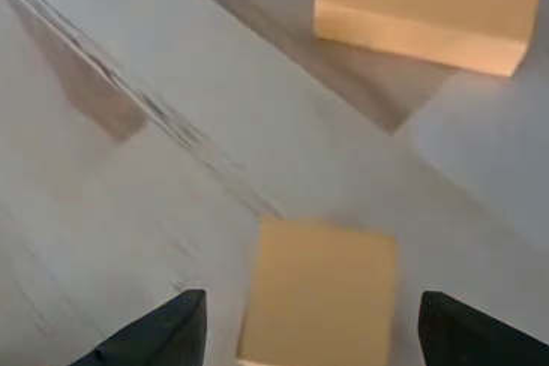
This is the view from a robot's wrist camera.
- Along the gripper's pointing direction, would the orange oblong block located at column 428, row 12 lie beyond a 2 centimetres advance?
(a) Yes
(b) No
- a
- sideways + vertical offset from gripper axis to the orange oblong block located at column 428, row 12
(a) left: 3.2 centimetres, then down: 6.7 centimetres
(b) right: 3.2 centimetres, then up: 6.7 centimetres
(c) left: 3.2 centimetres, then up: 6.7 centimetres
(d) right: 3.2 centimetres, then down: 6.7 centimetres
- b
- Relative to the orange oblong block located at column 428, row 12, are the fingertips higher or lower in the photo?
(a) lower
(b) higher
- a
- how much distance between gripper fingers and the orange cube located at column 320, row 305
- 1.3 centimetres.
